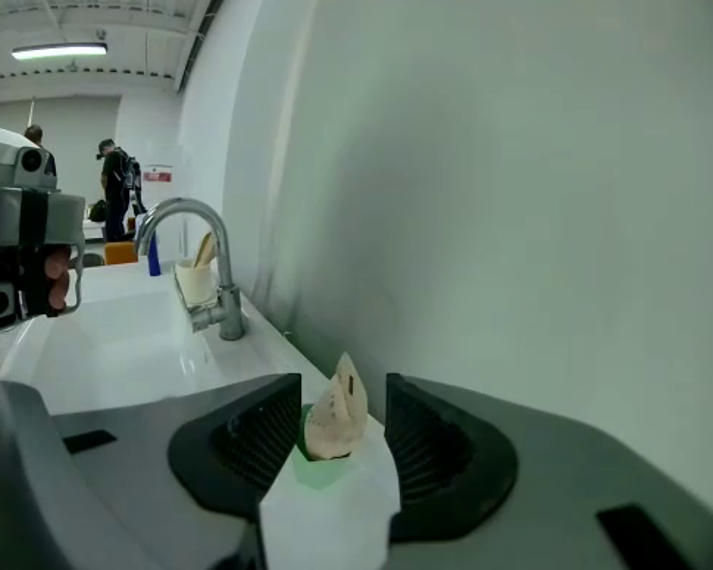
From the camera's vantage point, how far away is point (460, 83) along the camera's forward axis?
0.761 feet

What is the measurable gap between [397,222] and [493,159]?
0.167 metres

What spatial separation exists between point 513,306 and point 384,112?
0.367 meters

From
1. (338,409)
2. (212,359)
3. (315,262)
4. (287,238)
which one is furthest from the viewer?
(287,238)

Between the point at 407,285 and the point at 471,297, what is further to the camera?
the point at 407,285

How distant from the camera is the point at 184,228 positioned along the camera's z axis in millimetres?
1200

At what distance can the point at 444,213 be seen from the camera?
11.58 inches

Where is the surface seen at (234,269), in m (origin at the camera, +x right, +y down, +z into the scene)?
(-0.366, -0.042, 0.610)

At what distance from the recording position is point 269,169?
0.561m

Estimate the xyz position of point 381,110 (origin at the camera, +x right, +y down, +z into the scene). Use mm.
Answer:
(50, -308, 327)

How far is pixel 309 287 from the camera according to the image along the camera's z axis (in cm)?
53.2

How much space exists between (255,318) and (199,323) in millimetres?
109

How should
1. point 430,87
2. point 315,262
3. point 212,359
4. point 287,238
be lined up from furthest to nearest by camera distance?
point 287,238, point 315,262, point 212,359, point 430,87

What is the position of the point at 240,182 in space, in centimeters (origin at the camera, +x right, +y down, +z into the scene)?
(-31.5, -27.6, 51.8)

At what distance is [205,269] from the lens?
450 millimetres

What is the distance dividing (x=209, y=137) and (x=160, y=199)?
789 mm

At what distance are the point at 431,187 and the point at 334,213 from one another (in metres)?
0.211

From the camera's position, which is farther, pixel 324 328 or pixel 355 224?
pixel 324 328

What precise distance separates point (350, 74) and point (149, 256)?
2.454 ft

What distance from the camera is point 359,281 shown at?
419 millimetres

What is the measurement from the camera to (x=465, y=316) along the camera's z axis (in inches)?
11.67

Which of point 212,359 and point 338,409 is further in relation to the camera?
point 212,359

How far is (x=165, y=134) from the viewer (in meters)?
2.375
